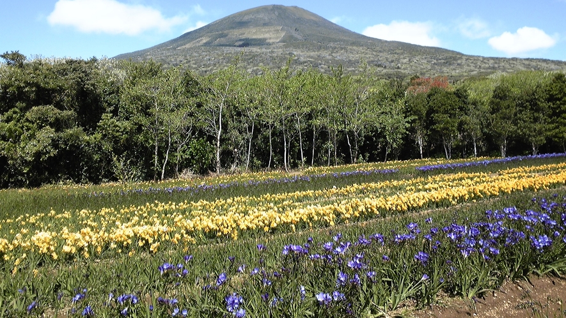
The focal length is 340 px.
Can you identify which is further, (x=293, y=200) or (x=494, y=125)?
(x=494, y=125)

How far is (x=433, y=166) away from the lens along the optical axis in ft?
51.0

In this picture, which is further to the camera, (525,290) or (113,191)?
(113,191)

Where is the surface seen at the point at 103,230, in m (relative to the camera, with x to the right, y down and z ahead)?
(-3.28, 1.32, 6.31)

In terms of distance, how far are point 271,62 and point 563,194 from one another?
203ft

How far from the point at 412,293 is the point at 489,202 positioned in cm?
625

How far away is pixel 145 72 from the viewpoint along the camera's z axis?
816 inches

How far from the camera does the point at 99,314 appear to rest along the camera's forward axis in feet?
9.90

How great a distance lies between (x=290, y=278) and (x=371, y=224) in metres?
3.34

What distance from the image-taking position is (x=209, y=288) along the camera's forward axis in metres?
3.33

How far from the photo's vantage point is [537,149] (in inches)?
950

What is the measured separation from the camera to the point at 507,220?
218 inches

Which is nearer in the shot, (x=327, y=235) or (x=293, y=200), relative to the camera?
(x=327, y=235)

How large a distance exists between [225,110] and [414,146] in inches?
638

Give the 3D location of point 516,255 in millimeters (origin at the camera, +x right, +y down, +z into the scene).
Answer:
(2877, 1194, 4246)

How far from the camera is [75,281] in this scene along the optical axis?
13.0 ft

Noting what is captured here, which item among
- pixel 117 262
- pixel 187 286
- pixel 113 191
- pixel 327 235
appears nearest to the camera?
pixel 187 286

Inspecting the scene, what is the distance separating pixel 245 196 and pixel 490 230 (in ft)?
24.4

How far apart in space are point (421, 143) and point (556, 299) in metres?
25.0

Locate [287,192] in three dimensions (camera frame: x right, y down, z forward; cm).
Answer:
(15, 112, 1153)

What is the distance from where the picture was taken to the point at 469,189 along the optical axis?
9.25 meters

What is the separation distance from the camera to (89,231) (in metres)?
5.66

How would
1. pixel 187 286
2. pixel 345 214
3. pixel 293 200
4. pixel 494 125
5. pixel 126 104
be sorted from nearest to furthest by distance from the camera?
pixel 187 286
pixel 345 214
pixel 293 200
pixel 126 104
pixel 494 125
